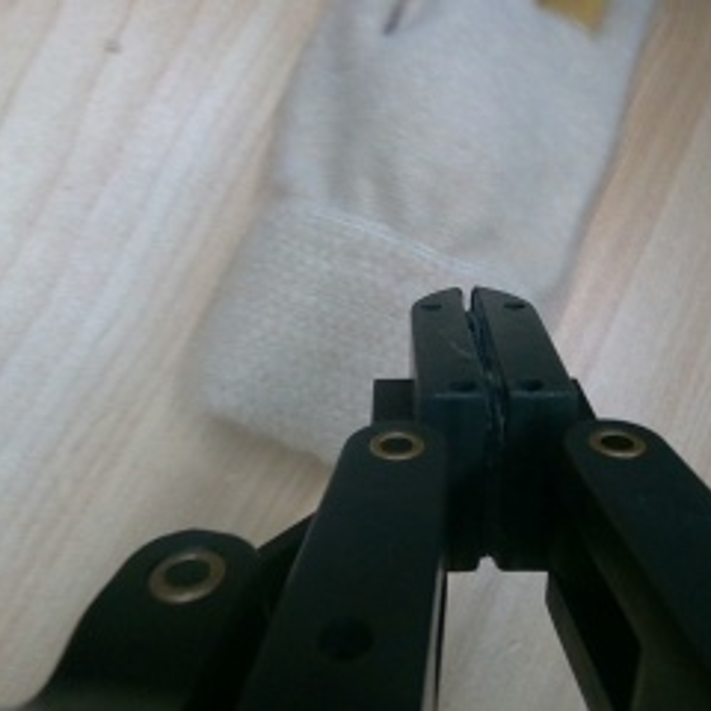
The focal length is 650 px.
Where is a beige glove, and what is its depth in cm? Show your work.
Position in the image: (457, 102)
Edge pixels: (280, 155), (570, 259)
Span in pixels = √((570 − 280)² + (259 − 155)²) = 308 px
True span ≈ 8.1 cm
Distance = focal length × true span ÷ span in pixels = 650 × 8.1 ÷ 308 = 17.1 cm
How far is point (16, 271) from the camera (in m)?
0.149
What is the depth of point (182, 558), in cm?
6.1
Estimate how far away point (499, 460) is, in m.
0.086
